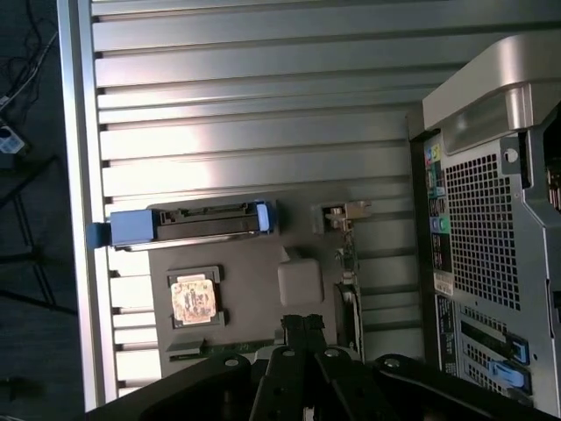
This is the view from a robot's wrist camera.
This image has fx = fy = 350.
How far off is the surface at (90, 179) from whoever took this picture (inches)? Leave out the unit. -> 14.7
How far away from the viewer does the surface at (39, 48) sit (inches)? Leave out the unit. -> 48.4
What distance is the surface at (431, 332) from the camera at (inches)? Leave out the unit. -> 14.0
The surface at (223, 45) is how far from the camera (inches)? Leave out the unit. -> 14.8
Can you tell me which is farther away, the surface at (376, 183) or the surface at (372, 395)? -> surface at (376, 183)
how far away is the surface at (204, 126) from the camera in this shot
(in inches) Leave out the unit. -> 14.8
